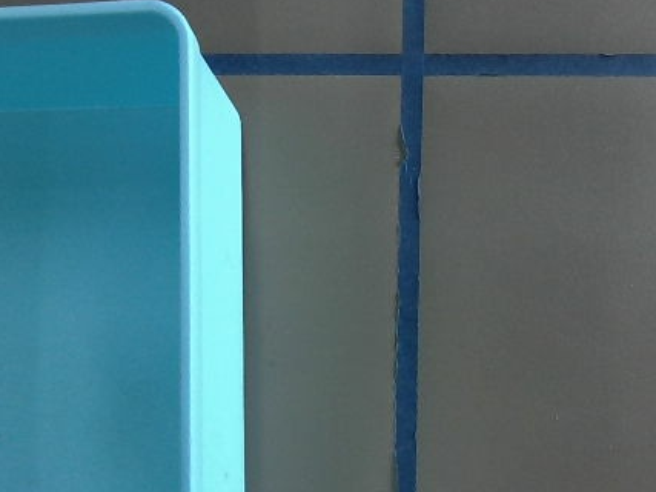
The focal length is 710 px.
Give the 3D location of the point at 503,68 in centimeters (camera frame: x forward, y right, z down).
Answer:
(32.3, 8.1, -8.3)

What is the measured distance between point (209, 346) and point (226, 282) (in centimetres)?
4.4

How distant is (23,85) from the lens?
0.31 metres

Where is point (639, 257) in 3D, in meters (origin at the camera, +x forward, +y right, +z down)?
(0.313, 0.142, 0.005)

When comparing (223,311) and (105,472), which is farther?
(105,472)

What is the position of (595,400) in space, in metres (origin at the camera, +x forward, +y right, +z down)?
(0.314, 0.121, 0.070)

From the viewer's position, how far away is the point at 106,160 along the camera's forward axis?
34.2cm

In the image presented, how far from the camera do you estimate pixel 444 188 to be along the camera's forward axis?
325mm

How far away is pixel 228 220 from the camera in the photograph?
0.30 m

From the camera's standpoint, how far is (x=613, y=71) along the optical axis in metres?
0.32

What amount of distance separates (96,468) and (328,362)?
0.12 metres

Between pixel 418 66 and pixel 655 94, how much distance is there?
110 millimetres

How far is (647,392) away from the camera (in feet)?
1.02

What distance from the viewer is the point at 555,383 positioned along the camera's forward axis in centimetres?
31.7

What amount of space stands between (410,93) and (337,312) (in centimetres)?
10.8

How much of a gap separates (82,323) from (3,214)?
64 mm

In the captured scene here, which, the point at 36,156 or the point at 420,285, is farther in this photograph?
the point at 36,156

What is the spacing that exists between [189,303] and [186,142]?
0.169 feet

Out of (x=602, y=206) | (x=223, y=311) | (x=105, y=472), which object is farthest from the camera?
(x=105, y=472)

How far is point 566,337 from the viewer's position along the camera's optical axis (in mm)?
317

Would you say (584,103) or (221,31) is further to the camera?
(221,31)

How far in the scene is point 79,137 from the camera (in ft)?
1.13

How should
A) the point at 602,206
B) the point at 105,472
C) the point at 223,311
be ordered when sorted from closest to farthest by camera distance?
the point at 223,311 < the point at 602,206 < the point at 105,472
